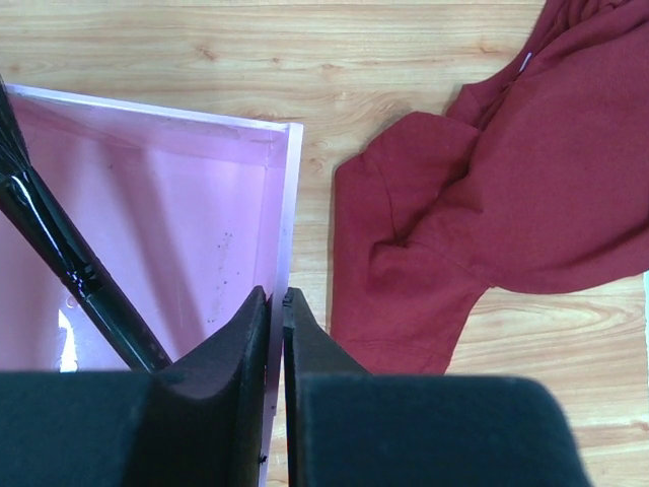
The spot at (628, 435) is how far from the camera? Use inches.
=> 17.0 in, roughly.
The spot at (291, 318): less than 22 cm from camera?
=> yes
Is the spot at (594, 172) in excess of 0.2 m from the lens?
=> yes
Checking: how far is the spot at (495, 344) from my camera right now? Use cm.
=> Maybe 40.4 cm.
